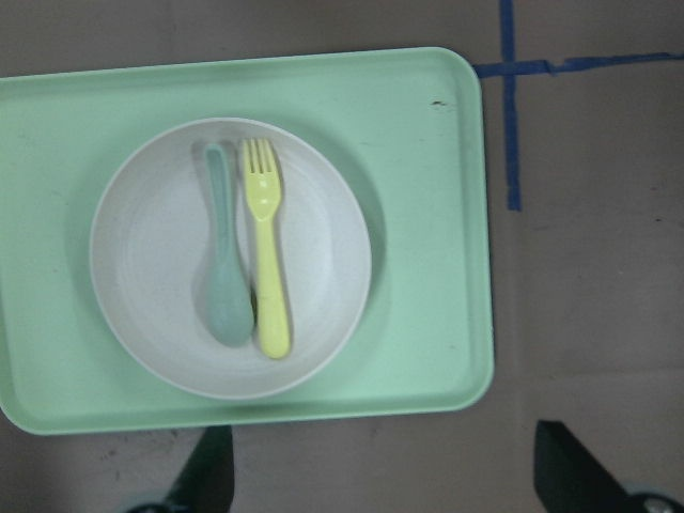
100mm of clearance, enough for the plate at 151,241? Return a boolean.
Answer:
False
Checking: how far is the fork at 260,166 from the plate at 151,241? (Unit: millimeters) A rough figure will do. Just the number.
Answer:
98
